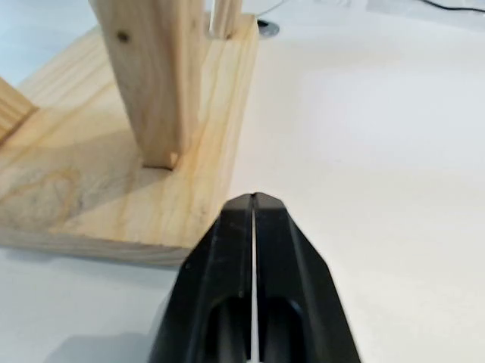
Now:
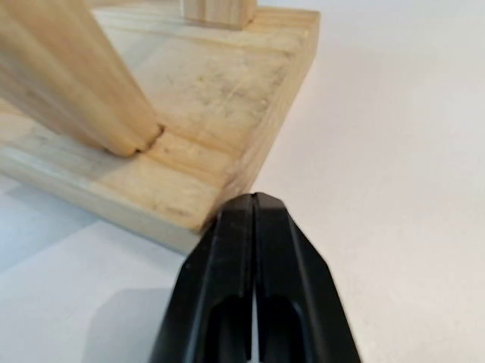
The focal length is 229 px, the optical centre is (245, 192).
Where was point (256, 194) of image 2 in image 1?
on the gripper
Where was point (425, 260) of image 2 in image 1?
out of view
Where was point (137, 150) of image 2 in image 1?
moved
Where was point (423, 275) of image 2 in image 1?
out of view
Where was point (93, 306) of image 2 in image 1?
out of view
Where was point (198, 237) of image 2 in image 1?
on the gripper
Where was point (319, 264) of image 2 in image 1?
on the gripper
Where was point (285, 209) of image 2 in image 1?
on the gripper
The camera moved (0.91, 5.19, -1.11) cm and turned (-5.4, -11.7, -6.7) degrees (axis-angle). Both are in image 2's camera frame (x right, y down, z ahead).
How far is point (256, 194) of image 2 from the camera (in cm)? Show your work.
In image 1: it moves with the camera, so can't triangulate
Depth ≈ 8.4 cm
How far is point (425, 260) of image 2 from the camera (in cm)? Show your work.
In image 1: out of view, so can't triangulate
Depth ≈ 9.3 cm
